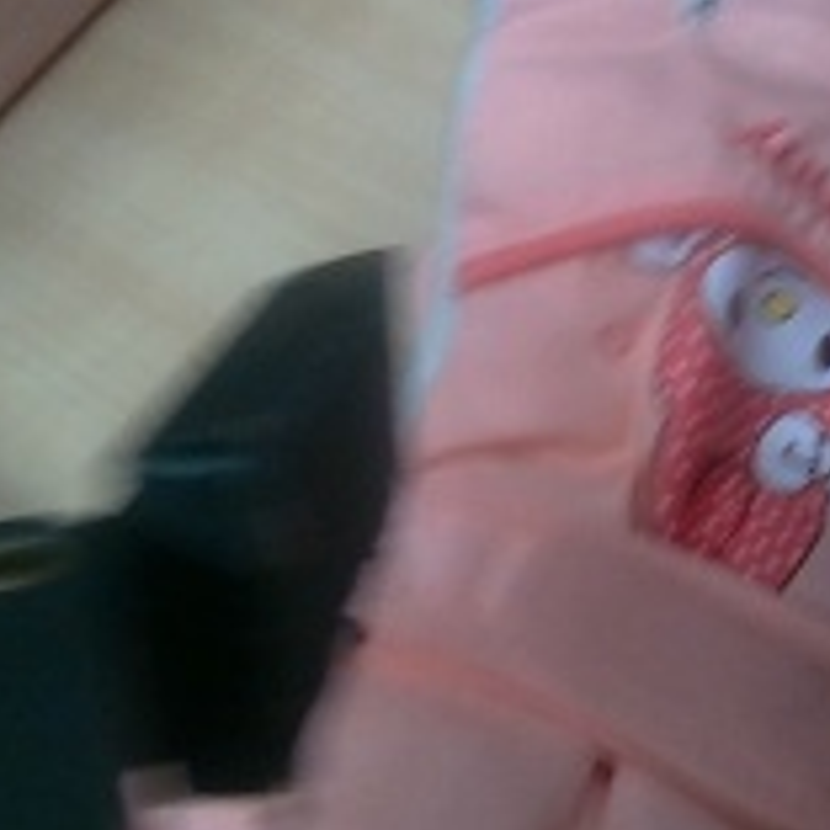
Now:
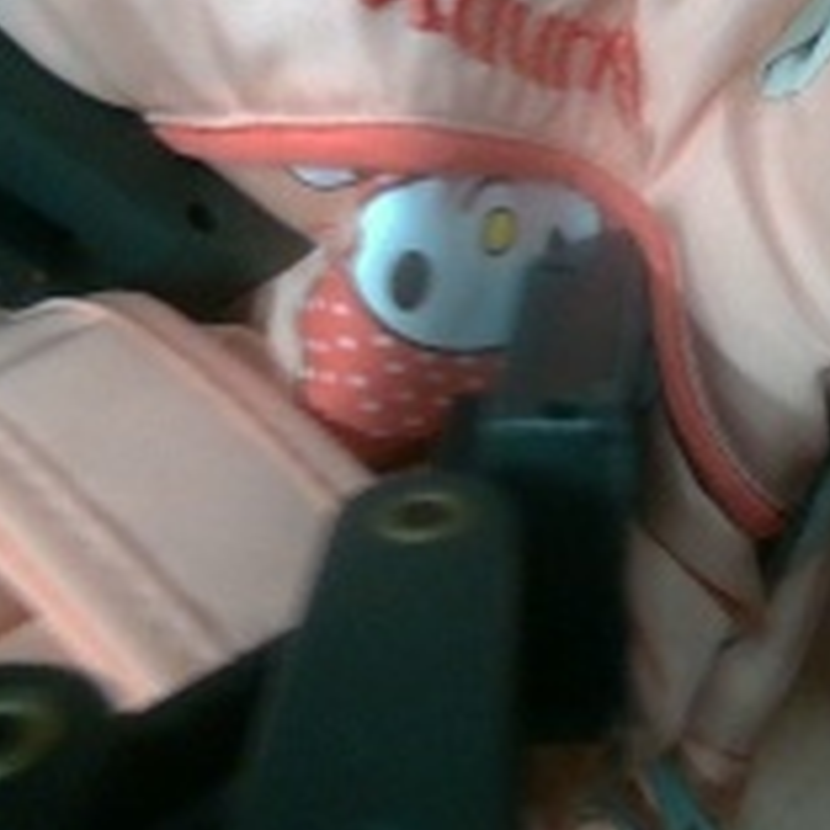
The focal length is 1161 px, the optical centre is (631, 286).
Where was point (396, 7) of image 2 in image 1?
moved
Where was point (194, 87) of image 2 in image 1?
moved
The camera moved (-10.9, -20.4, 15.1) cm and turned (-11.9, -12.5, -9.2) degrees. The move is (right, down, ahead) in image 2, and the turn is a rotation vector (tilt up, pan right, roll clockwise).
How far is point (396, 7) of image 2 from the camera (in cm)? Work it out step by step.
Same point in image 1: it moved, so can't triangulate
Estimated depth: about 8.0 cm
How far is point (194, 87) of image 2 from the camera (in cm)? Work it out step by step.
Same point in image 1: it moved, so can't triangulate
Estimated depth: about 8.2 cm
